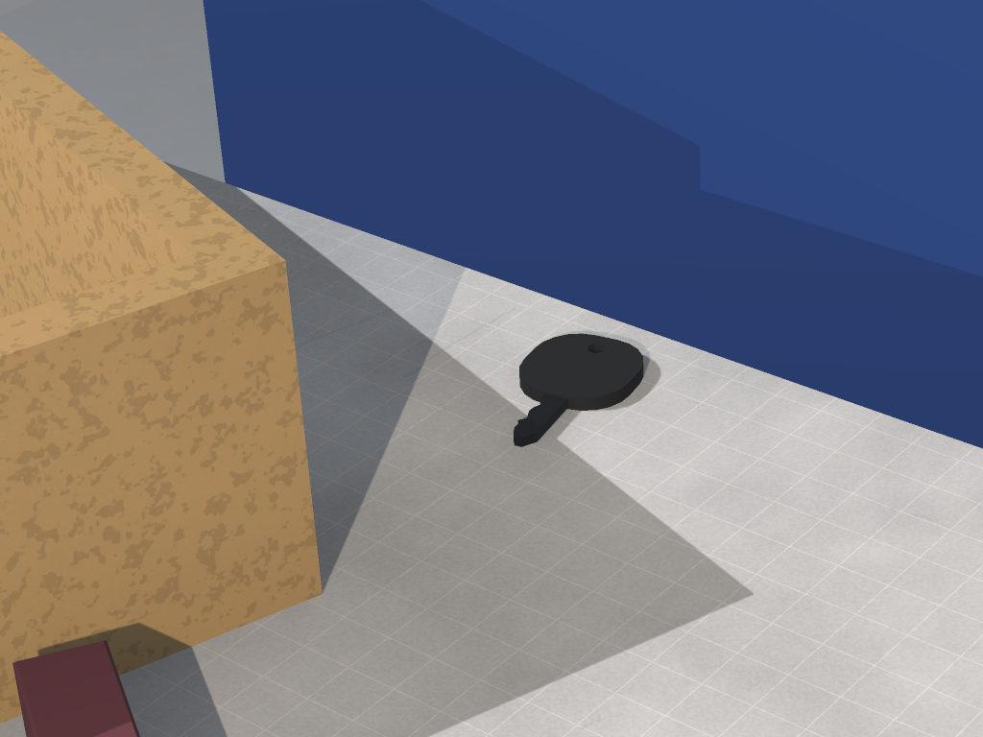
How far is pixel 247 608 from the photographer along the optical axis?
1.688ft

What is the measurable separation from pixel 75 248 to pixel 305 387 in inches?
2.74

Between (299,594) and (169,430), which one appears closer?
(169,430)

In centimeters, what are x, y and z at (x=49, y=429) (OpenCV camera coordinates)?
(-7.9, 1.1, 47.2)

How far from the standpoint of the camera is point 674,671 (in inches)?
19.52

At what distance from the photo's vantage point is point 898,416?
3.375 feet

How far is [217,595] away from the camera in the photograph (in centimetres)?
50.9

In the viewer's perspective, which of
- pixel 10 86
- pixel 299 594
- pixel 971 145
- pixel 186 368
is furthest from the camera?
pixel 971 145

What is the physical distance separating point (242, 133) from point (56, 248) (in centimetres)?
66.1

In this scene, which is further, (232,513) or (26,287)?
(26,287)

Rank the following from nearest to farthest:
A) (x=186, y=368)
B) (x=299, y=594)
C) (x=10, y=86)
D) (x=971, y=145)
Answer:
(x=186, y=368), (x=299, y=594), (x=10, y=86), (x=971, y=145)

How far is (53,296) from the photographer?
569 millimetres

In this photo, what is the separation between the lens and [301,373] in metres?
0.596

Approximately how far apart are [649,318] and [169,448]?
0.619 meters

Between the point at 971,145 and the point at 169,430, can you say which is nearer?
the point at 169,430

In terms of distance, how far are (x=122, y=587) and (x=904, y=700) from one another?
0.479ft

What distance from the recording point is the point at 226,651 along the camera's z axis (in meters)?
0.509

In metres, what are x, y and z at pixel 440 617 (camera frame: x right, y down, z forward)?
(-0.010, 0.048, 0.514)

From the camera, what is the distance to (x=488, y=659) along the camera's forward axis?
1.647 ft

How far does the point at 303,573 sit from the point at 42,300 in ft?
0.329

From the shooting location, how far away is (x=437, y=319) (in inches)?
24.16

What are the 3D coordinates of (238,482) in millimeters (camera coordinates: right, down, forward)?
(-48, 21, 500)

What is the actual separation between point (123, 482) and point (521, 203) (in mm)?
638
